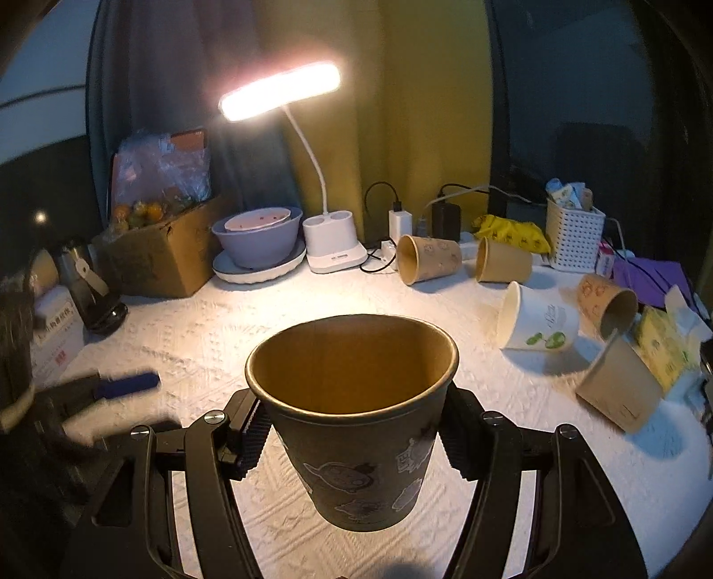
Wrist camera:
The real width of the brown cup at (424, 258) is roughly 57 millimeters.
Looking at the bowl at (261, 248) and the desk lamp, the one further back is the desk lamp.
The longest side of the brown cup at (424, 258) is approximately 98 millimeters.
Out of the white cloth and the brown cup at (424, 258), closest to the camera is the white cloth.
